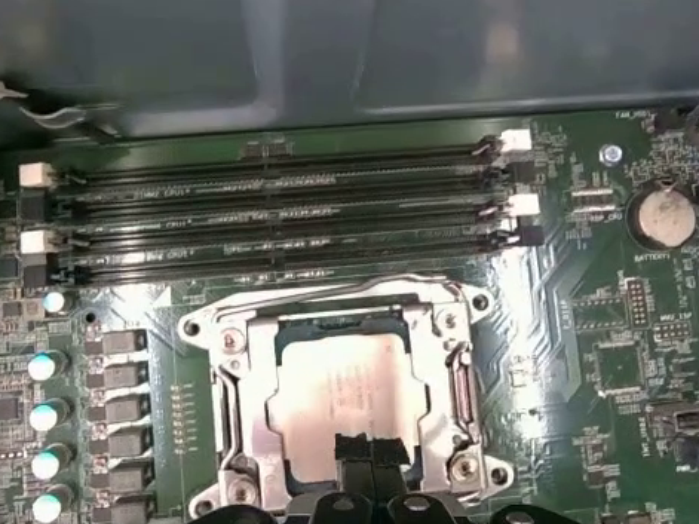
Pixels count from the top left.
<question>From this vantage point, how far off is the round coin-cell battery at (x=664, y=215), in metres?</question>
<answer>0.201 metres</answer>
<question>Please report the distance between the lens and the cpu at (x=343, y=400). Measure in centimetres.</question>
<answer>18.5 centimetres</answer>
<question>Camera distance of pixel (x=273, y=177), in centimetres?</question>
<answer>19.5 centimetres</answer>
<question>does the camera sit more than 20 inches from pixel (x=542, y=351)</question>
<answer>no</answer>
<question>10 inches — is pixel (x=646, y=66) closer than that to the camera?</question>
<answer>yes</answer>
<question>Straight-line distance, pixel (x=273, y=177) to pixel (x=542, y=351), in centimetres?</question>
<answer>10.8 centimetres</answer>
